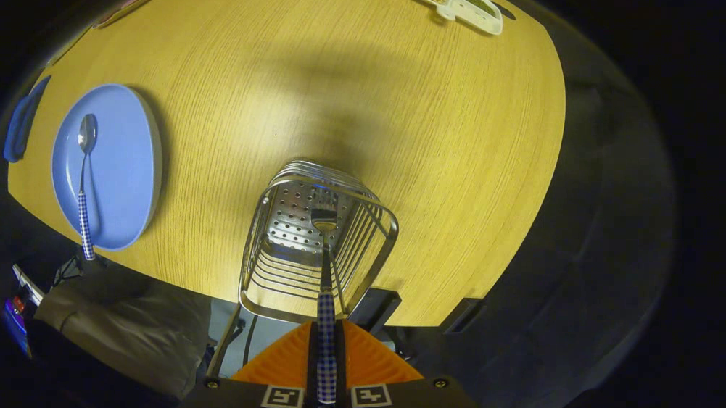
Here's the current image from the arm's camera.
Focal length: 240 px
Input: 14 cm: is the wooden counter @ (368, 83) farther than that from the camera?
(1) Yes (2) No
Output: 1
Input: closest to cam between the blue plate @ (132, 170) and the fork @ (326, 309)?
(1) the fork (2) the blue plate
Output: 1
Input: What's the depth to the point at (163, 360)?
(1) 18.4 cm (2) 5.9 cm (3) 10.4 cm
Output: 1
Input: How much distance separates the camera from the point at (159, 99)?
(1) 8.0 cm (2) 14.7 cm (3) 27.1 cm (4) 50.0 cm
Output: 2
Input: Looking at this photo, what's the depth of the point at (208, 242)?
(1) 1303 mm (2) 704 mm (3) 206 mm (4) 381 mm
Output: 3
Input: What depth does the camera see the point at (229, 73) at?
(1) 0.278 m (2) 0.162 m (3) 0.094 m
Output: 2
